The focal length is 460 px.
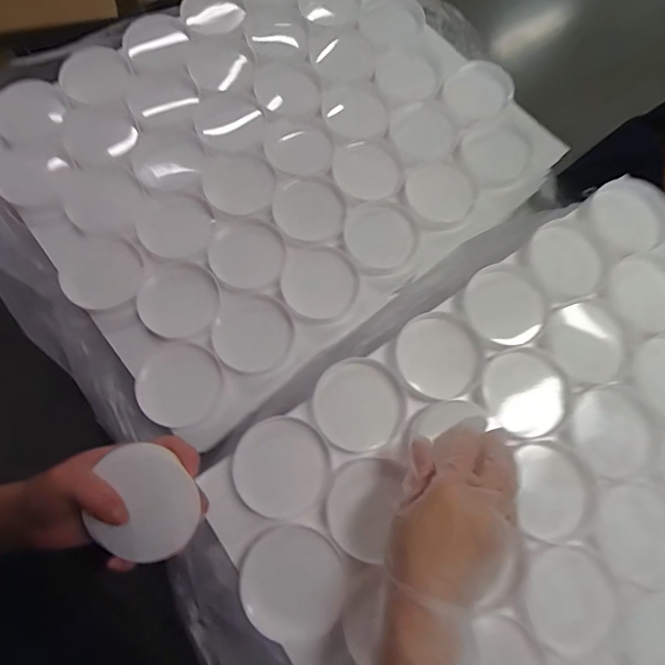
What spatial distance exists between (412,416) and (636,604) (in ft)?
0.72

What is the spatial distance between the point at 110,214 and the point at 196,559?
1.102ft

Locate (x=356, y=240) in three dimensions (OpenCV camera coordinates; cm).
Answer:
(2.6, -9.6, 48.0)

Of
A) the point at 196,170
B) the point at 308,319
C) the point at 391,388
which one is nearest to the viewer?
the point at 391,388

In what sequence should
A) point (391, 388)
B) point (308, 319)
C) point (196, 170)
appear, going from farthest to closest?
1. point (196, 170)
2. point (308, 319)
3. point (391, 388)

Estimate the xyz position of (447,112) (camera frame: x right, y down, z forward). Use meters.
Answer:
(0.133, -0.254, 0.531)

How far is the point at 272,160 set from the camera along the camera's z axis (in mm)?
496

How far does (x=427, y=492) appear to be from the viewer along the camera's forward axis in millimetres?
309

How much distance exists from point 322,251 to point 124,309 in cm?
20.1

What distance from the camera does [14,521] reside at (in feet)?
1.02

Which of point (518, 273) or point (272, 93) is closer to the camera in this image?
point (518, 273)

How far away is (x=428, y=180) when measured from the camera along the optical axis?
1.664 feet

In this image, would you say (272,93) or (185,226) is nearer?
(185,226)

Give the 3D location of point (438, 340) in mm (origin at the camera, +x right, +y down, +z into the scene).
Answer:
(95, 7, 413)

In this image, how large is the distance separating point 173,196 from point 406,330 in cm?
27.8

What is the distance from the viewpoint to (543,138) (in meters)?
0.50

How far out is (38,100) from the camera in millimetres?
509

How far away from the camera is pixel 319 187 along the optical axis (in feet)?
1.61

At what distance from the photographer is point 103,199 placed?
1.547ft

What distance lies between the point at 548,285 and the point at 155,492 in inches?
14.75

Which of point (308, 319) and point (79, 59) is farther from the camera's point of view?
point (79, 59)

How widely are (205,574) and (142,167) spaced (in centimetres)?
40.0

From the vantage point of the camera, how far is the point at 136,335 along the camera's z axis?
1.440 ft
